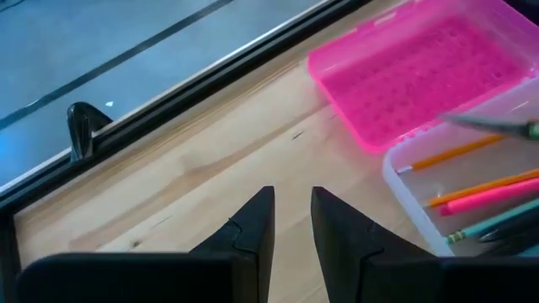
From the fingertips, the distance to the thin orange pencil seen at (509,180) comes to 23.8cm.
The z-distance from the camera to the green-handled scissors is 25.5cm.
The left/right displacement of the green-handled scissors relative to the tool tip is 22.9cm to the right.
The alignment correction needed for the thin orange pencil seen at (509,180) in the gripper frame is 20.0cm to the right and 4.8cm down.
